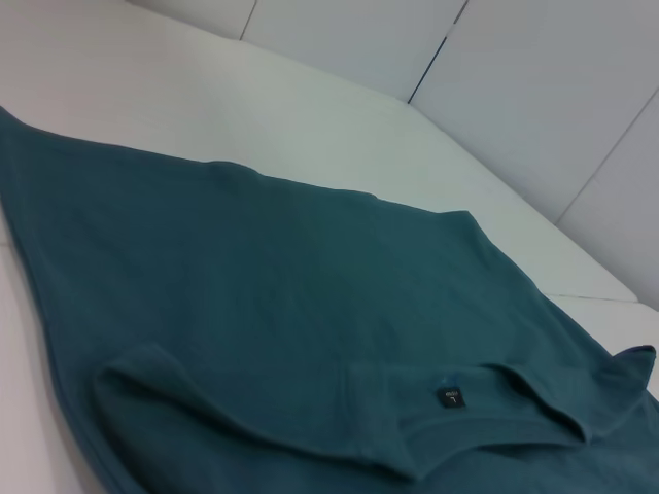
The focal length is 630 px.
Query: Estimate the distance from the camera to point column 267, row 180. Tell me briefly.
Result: Close to 56cm.
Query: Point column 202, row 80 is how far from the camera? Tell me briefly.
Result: 73cm.
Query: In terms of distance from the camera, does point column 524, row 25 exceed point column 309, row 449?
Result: yep
